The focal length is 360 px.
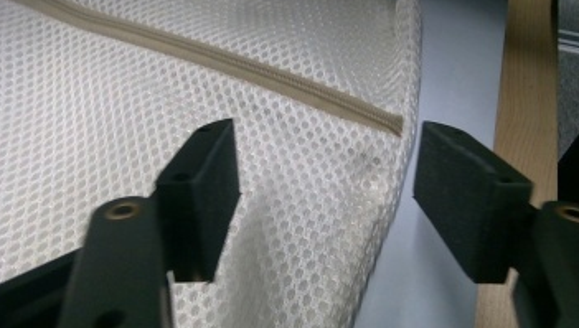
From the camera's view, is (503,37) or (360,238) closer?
(360,238)

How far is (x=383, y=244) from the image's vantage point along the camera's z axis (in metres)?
0.125

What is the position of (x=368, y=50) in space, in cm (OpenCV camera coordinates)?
(3.7, -5.3, 16.3)

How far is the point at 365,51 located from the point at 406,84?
0.026 meters

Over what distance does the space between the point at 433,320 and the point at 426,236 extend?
0.028 meters

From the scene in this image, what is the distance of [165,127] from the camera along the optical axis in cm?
14.6

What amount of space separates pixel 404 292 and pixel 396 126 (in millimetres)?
62

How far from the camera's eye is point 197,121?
0.146 meters

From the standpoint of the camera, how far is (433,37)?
171 mm

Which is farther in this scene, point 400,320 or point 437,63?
point 437,63

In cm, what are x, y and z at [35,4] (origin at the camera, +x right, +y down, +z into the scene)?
(-12.5, -7.9, 17.8)

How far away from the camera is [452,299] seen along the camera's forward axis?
0.384 ft

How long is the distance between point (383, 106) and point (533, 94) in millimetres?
78

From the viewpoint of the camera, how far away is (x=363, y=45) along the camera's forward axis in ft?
0.541

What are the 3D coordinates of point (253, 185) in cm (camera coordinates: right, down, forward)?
(-1.3, 0.8, 13.2)

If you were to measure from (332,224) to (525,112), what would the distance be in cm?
10.7

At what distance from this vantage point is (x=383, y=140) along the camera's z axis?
137 mm

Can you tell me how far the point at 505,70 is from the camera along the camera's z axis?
167 mm

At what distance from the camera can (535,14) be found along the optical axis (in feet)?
0.609
